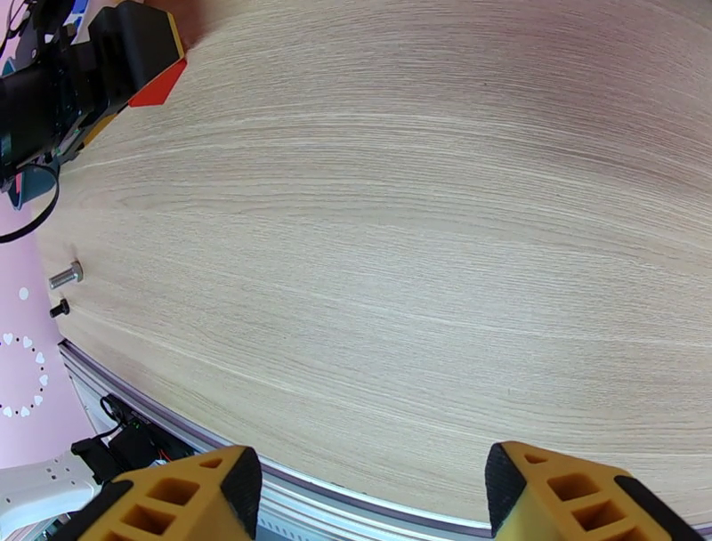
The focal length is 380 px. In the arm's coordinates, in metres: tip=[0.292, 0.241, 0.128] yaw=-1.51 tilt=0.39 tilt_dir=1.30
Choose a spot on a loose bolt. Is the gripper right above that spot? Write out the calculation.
Loose bolt: at (67, 273)
Where the gripper would land: (455, 298)
Offset right in the image ≈ -0.431 m
Offset up in the image ≈ -0.030 m (measured parallel to the ground, though from here the point appears above the landing spot)
Image right, in the arm's axes = (cos(yaw), sin(yaw)) = (cos(-1.51), sin(-1.51)) = (0.061, -0.998)
Image up, in the arm's axes = (-sin(yaw), cos(yaw)) = (0.998, 0.061)
Move = offset right · image right + offset up · image up = -0.431 · (0.061, -0.998) + (-0.030) · (0.998, 0.061) = (-0.056, 0.428) m
New position = tip + move = (0.292, 0.241) + (-0.056, 0.428) = (0.236, 0.669) m
Distance to move = √((-0.056)² + 0.428²) = 0.432 m
Lined up (within 0.02 m)? 0.432 ≥ 0.02, so no
